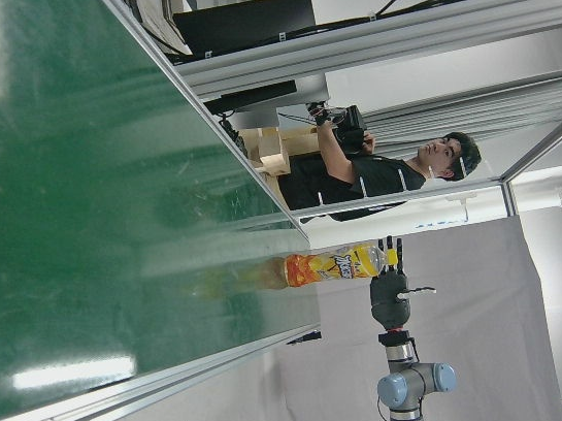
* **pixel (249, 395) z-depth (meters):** 1.25
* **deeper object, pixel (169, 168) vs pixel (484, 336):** pixel (484, 336)
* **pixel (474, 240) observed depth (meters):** 1.70
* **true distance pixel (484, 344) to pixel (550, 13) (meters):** 1.26
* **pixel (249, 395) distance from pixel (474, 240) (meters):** 0.97
